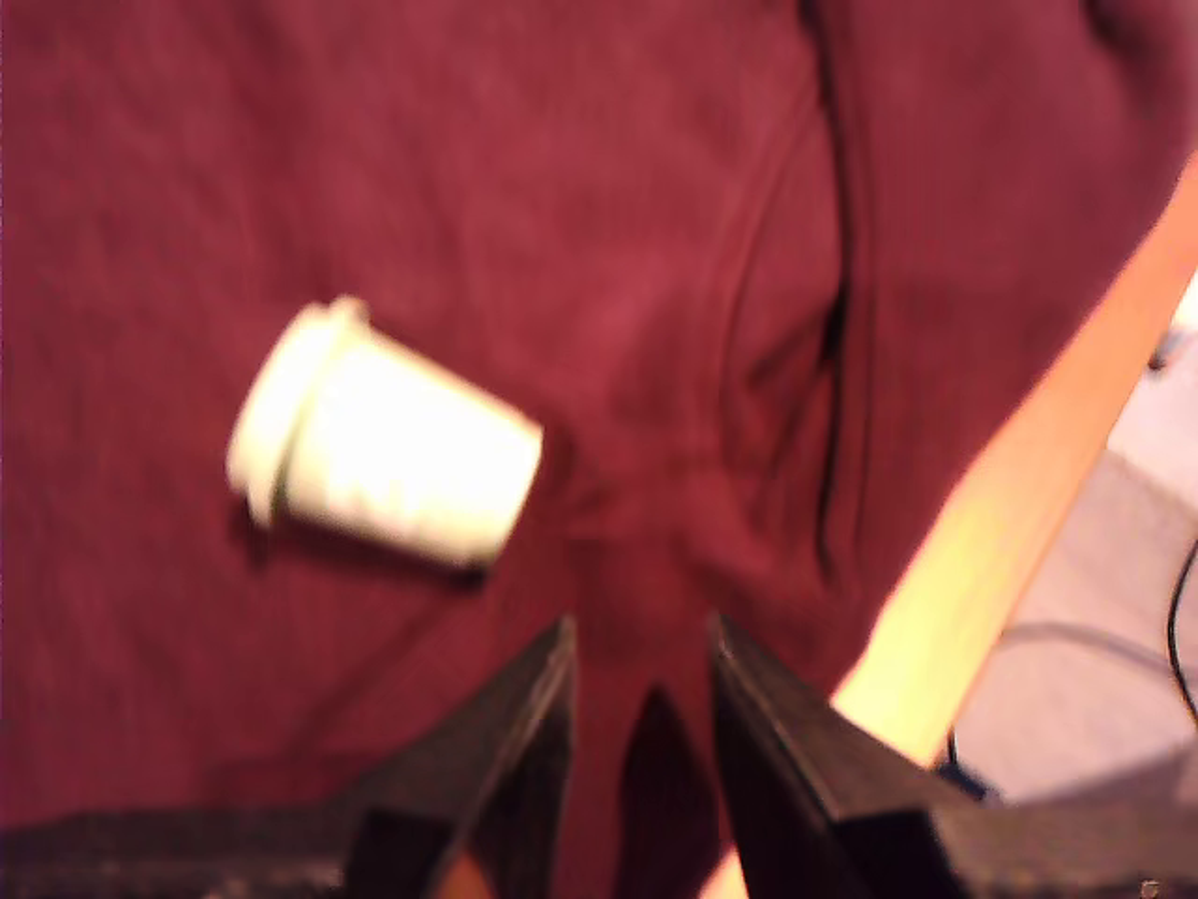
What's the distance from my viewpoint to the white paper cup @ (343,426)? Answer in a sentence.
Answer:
The white paper cup @ (343,426) has a depth from the camera of 125 mm.
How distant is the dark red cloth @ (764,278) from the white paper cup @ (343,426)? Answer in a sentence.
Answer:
The direct distance between the white paper cup @ (343,426) and the dark red cloth @ (764,278) works out to 99 mm.
